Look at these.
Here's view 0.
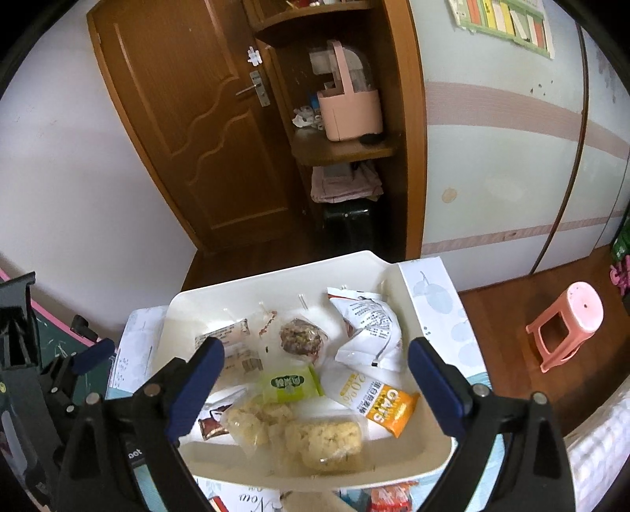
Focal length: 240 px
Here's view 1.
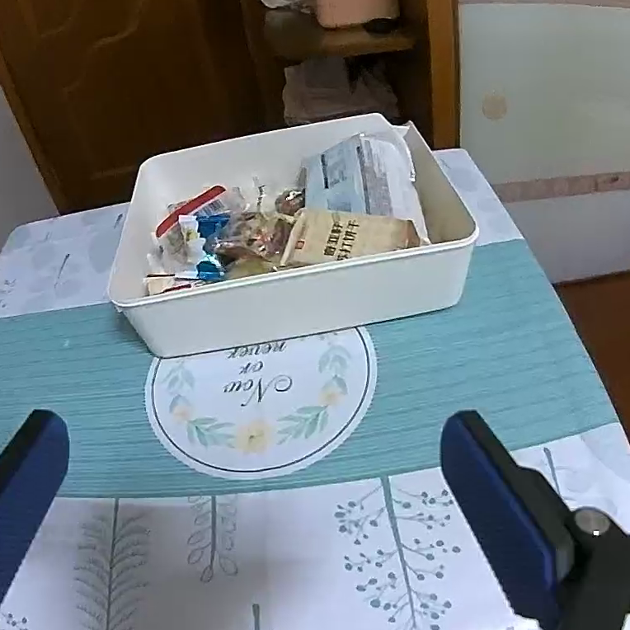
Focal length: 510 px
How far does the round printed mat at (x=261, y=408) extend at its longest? about 7.4 inches
